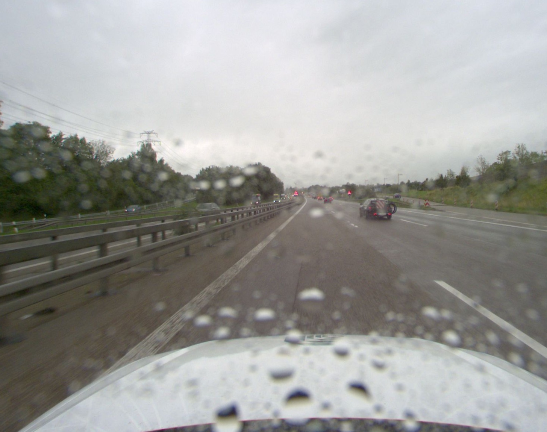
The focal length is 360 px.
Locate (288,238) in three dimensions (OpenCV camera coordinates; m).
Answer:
(0.64, 0.83, 13.95)

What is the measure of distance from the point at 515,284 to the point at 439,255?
3.10 metres

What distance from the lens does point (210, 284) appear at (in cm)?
682

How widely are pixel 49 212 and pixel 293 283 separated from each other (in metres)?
59.2

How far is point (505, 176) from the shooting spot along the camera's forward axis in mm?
45565

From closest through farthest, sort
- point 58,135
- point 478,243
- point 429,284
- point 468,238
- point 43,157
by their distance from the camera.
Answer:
point 429,284 < point 478,243 < point 468,238 < point 43,157 < point 58,135

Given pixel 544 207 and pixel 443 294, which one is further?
pixel 544 207

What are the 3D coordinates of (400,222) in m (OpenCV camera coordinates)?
(7.59, 0.38, 20.91)

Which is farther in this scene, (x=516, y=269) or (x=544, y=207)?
(x=544, y=207)

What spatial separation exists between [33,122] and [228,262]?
2776 inches

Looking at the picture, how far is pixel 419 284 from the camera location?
241 inches

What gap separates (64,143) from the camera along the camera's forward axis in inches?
2648

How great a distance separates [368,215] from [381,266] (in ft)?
54.1

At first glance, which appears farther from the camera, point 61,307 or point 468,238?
point 468,238

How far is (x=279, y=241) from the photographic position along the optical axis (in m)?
13.3

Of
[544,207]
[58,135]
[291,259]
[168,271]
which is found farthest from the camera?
[58,135]

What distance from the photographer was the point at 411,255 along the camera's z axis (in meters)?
9.07

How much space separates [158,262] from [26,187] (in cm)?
5102

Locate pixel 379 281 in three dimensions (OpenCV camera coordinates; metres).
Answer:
(1.96, 1.17, 6.54)

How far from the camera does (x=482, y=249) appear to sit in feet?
32.1

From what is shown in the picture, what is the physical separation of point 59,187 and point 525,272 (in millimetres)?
65355

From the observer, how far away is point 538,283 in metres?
5.85

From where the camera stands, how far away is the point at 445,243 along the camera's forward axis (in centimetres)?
1135
